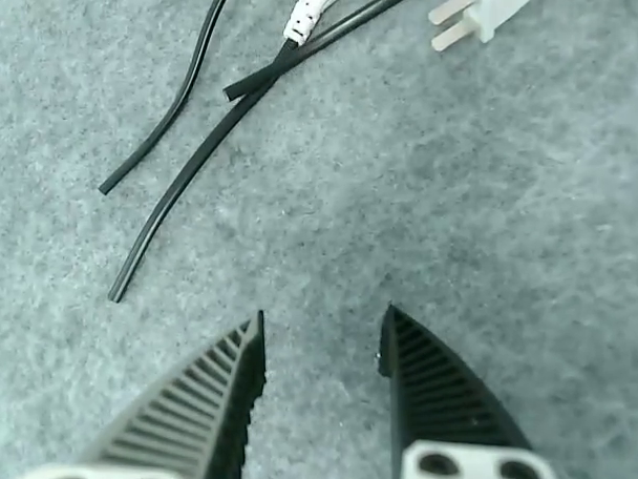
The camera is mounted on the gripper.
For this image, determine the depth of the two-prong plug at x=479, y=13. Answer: Somewhere near 5.7 inches.
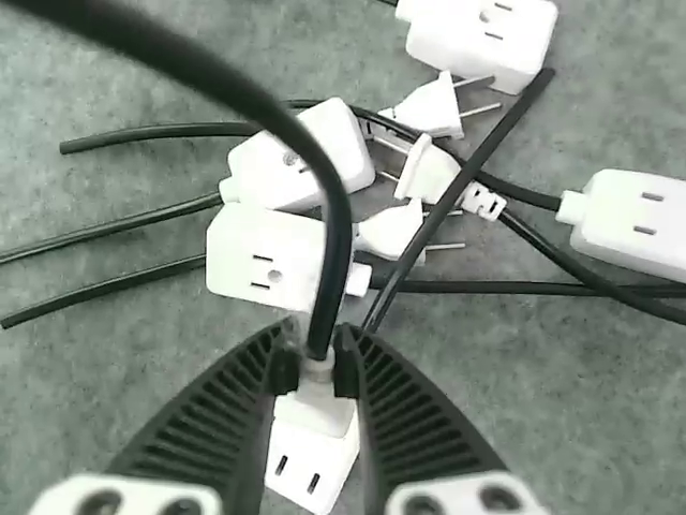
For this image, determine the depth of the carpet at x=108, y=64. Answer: Somewhere near 8.5 inches.
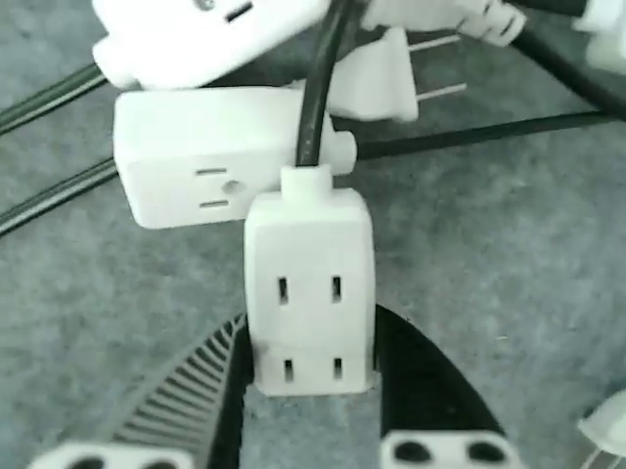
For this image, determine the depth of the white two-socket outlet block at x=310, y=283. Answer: Somewhere near 4.2 inches.
